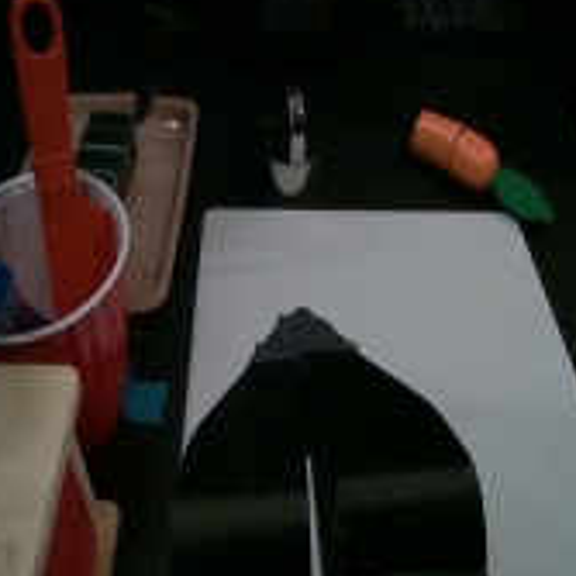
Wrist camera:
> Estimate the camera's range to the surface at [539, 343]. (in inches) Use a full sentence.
From the lens, the surface at [539, 343] is about 14.7in away.
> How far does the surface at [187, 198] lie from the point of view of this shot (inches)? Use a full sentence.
The surface at [187, 198] is at a depth of 18.0in.
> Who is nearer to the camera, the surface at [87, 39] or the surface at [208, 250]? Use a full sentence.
In this photo, of the surface at [87, 39] and the surface at [208, 250], the one closer to the camera is the surface at [208, 250].
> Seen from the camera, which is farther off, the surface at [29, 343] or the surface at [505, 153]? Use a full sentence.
Of the two, the surface at [29, 343] and the surface at [505, 153], the farther is the surface at [505, 153].
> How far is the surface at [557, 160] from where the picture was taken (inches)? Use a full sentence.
The distance between the lens and the surface at [557, 160] is 19.5in.
